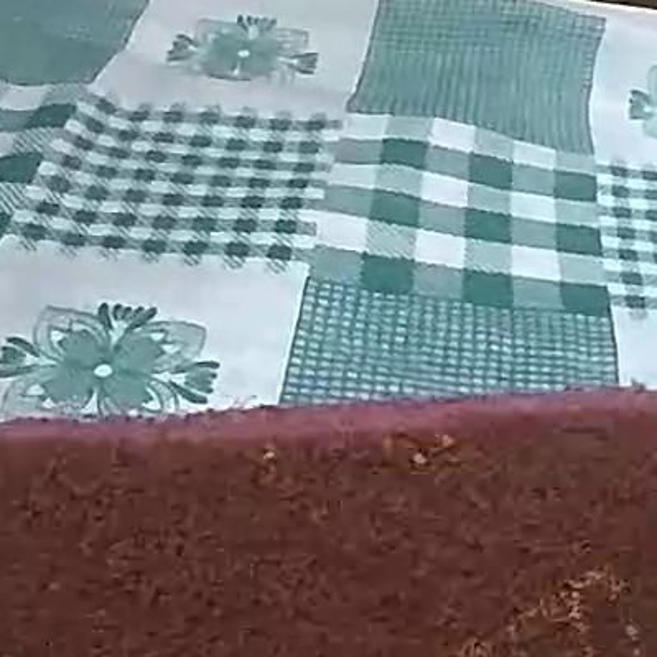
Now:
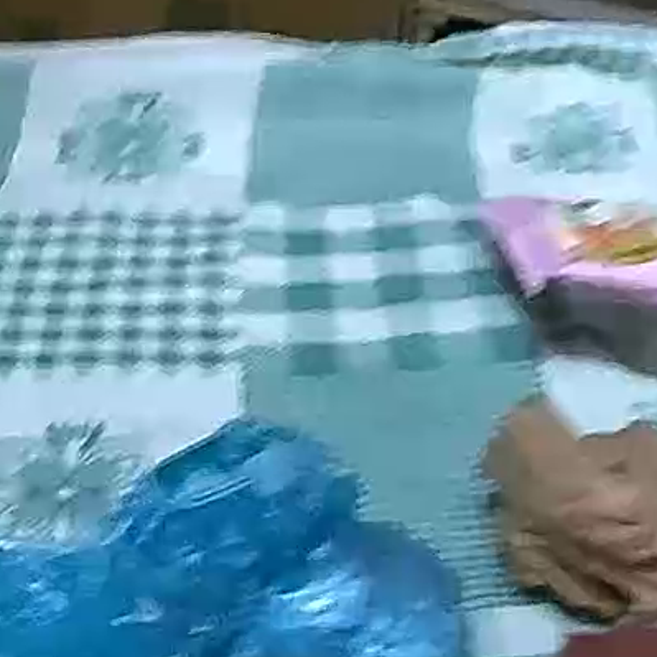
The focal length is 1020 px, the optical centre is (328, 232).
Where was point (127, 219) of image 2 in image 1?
out of view
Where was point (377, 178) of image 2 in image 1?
out of view
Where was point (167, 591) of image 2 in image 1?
out of view
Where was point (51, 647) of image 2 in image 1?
out of view
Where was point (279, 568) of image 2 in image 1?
out of view
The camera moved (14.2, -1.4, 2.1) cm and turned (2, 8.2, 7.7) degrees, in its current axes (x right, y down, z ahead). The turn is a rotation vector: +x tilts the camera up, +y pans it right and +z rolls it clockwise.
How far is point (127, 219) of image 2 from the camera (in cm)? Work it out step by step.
Match in image 1: out of view, so can't triangulate
Estimated depth ~ 31.0 cm
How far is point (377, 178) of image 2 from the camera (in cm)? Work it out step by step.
Match in image 1: out of view, so can't triangulate
Estimated depth ~ 34.1 cm
